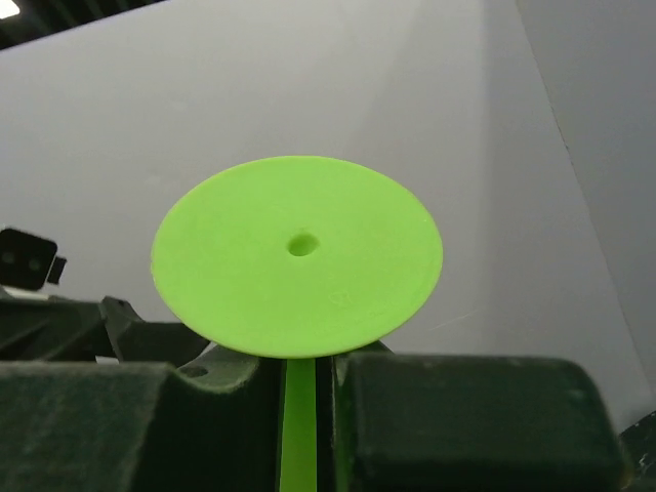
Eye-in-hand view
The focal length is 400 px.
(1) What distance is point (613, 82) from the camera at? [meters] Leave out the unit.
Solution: 0.587
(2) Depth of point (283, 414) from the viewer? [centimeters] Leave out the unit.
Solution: 9.6
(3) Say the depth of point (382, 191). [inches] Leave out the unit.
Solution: 4.5
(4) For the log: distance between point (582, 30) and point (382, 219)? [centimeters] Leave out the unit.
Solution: 68.5
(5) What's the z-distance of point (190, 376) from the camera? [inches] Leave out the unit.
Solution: 2.7
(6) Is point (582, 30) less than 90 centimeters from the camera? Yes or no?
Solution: Yes
